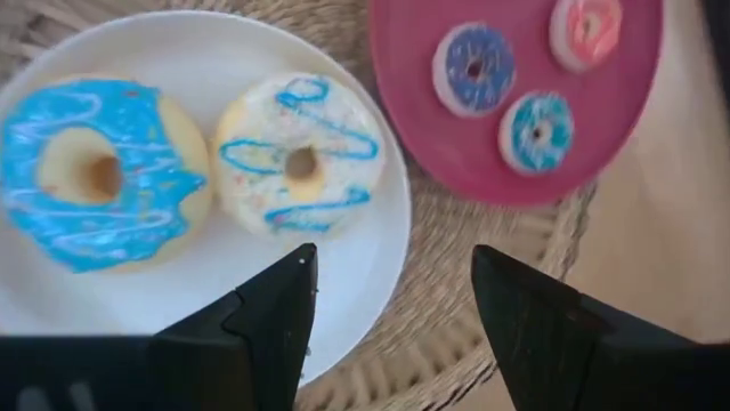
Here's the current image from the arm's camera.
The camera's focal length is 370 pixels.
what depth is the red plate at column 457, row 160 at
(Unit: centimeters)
21.9 cm
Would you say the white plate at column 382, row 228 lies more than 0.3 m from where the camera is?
nope
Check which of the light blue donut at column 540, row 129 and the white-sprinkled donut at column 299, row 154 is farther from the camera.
the light blue donut
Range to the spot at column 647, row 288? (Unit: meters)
0.324 m
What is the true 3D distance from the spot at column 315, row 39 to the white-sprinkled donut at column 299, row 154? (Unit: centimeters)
6.6 cm
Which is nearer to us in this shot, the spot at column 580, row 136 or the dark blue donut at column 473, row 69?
the dark blue donut at column 473, row 69
